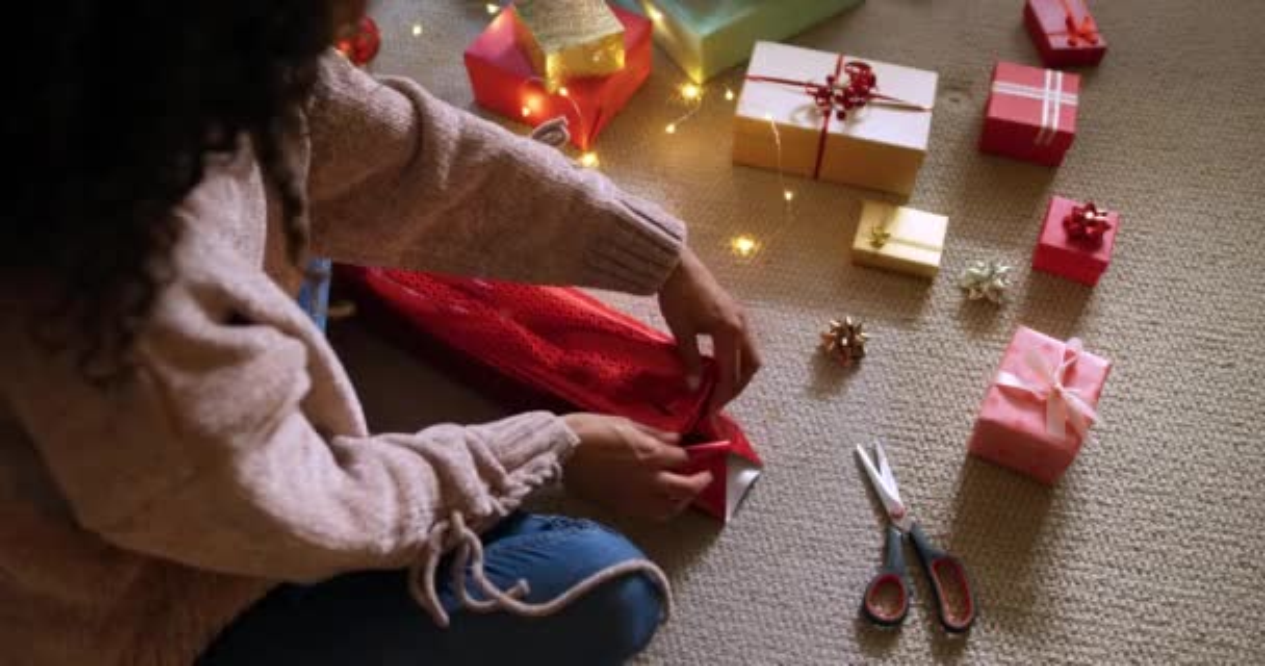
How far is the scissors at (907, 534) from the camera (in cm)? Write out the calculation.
Opposite edges: (877, 441), (885, 626)
Physical span across the line of sight ≈ 16.5 cm
Span in pixels = √((885 − 877)² + (626 − 441)²) = 185 px
Focal length ≈ 1020 px
Distance from the camera = focal length × physical span / span in pixels = 1020 × 16.5 / 185 = 91.0 cm
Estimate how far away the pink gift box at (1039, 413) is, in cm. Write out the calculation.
Opposite edges: (1074, 338), (1023, 473)
Physical span across the line of sight ≈ 13.1 cm
Span in pixels = √((1074 − 1023)² + (473 − 338)²) = 144 px
Distance from the camera = focal length × physical span / span in pixels = 1020 × 13.1 / 144 = 92.8 cm
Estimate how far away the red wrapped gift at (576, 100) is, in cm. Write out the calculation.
Opposite edges: (463, 62), (653, 62)
Physical span across the line of sight ≈ 21.8 cm
Span in pixels = 653 − 463 = 190 px
Distance from the camera = focal length × physical span / span in pixels = 1020 × 21.8 / 190 = 117.0 cm
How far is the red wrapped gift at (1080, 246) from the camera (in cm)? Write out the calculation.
Opposite edges: (1090, 201), (1066, 279)
Physical span across the line of sight ≈ 8.4 cm
Span in pixels = √((1090 − 1066)² + (279 − 201)²) = 82 px
Distance from the camera = focal length × physical span / span in pixels = 1020 × 8.4 / 82 = 104.5 cm
